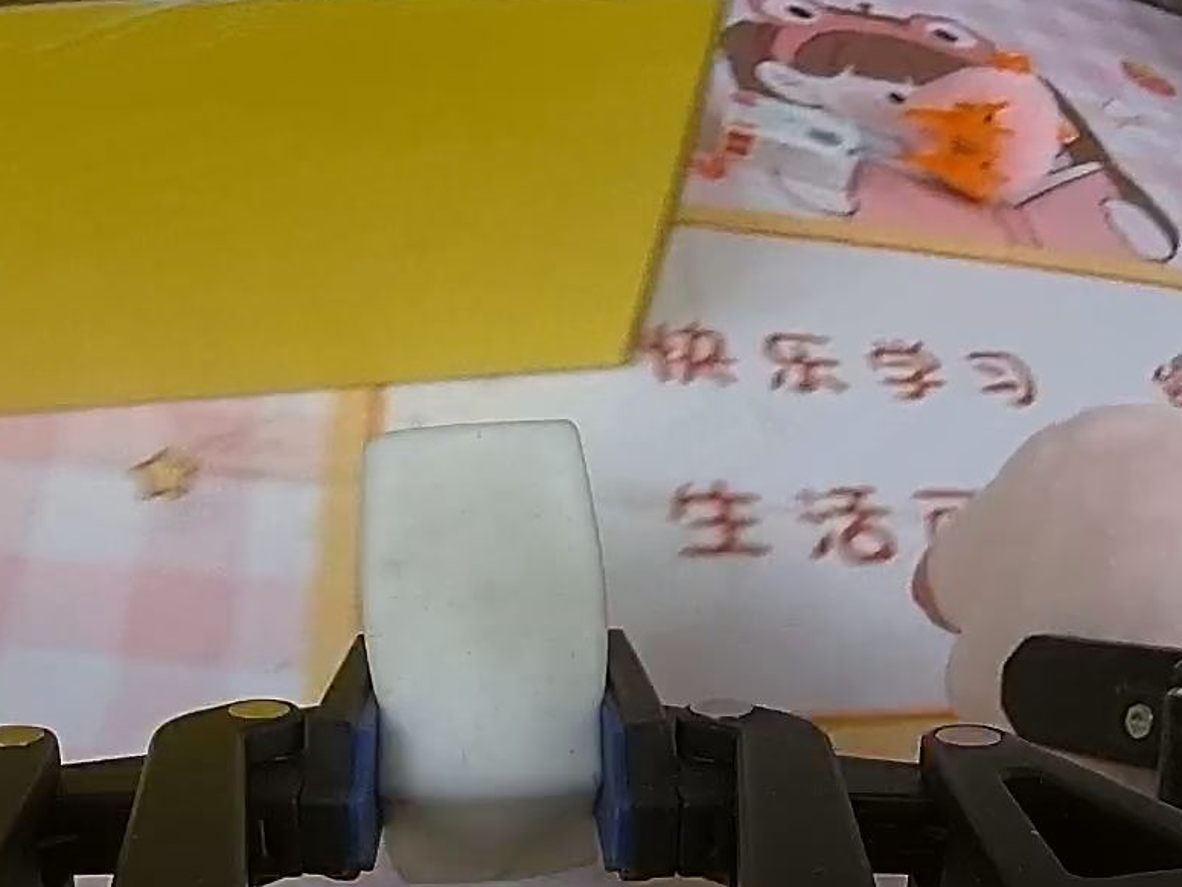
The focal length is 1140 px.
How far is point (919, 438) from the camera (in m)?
0.318
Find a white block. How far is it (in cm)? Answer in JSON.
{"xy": [482, 614], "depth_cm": 12.4}
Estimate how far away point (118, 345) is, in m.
0.268
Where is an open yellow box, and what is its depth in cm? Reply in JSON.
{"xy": [192, 157], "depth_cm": 23.6}
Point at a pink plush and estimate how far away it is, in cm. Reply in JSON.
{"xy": [1144, 538], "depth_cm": 17.1}
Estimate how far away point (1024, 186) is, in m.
0.404
